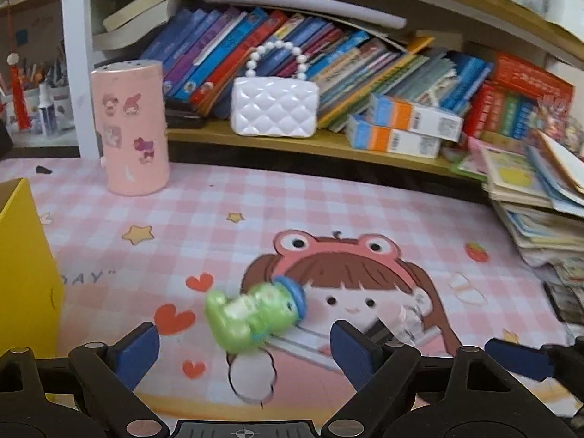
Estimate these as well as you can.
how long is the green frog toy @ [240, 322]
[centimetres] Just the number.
7.3
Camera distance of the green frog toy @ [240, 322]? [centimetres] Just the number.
22.7
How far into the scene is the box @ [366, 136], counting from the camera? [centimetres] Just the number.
47.1
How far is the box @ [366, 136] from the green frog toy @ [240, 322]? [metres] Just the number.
0.369
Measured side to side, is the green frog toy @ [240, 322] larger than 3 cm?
yes
